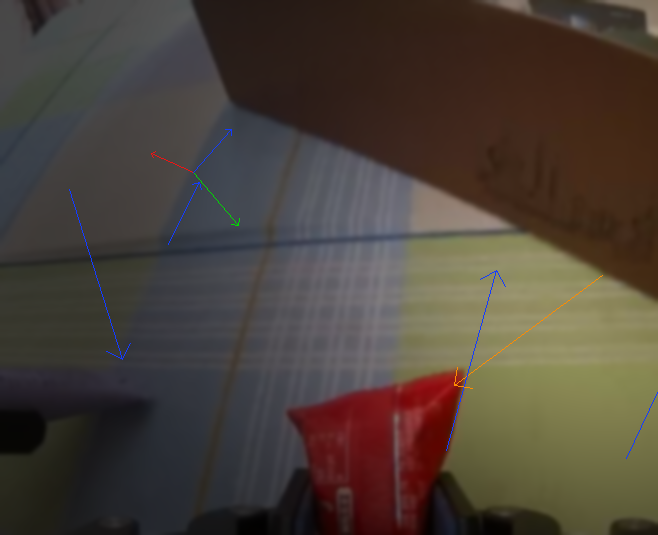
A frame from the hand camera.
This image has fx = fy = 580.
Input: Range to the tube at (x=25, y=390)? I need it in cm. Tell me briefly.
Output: Roughly 21.2 cm.
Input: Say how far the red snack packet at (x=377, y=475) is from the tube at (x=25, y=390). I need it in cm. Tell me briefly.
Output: Estimated: 16.5 cm.
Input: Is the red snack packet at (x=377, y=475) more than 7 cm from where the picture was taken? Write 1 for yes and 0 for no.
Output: 1
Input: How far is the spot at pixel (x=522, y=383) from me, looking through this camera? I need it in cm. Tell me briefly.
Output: Its depth is about 23.3 cm.
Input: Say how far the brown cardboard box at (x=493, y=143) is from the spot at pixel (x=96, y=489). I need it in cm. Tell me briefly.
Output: Approximately 24.0 cm.
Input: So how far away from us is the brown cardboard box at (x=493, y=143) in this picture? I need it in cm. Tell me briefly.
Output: 25.5 cm.
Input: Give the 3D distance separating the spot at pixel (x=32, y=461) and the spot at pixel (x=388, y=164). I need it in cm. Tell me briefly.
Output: Around 25.0 cm.
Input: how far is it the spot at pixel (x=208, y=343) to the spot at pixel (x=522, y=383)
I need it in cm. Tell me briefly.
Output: Around 14.9 cm.
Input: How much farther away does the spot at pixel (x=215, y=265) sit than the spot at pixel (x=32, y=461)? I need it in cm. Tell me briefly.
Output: It's 5.5 cm deeper.
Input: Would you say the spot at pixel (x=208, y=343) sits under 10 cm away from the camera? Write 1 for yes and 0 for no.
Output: 0
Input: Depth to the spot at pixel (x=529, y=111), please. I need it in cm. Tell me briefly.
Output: The depth is 22.5 cm.
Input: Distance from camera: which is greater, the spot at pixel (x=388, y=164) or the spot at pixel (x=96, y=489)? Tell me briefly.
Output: The spot at pixel (x=388, y=164), I'd say.
